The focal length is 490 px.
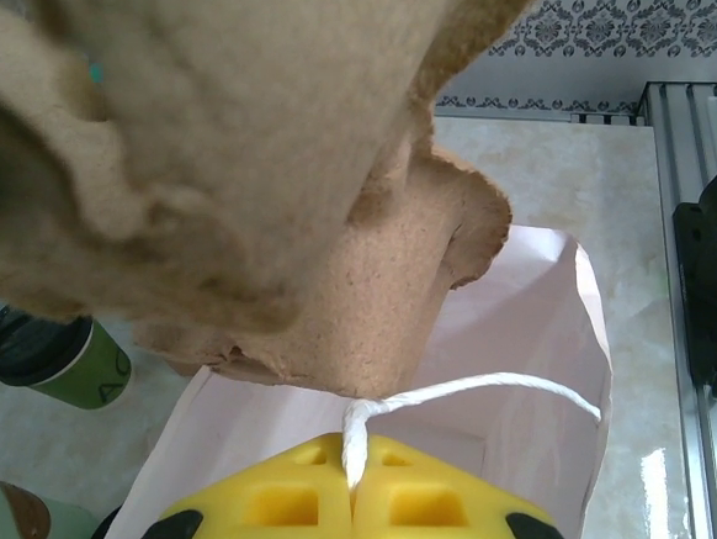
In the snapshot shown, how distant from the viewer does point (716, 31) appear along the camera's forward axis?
1.856 feet

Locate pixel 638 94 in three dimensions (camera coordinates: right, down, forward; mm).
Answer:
(370, -231, 646)

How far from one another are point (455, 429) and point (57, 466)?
1.207ft

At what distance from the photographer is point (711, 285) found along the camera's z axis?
16.52 inches

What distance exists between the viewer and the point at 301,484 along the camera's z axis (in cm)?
7.1

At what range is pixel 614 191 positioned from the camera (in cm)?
53.6

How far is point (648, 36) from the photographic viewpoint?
58.7 centimetres

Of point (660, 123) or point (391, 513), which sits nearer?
point (391, 513)

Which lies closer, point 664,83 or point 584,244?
point 584,244

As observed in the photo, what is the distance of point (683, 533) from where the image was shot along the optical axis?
1.123ft

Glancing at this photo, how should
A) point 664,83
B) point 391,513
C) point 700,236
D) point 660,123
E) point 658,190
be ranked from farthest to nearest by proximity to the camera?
point 664,83
point 660,123
point 658,190
point 700,236
point 391,513

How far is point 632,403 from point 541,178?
273 mm

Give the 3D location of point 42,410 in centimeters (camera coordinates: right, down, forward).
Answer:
(-32.1, 14.2, 47.8)

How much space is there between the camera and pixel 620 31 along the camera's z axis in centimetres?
59.2

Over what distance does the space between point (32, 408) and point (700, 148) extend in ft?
2.55

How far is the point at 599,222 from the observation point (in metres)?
0.52

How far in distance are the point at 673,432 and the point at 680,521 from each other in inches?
2.61

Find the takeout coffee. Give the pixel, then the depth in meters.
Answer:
[52,360], 0.376 meters
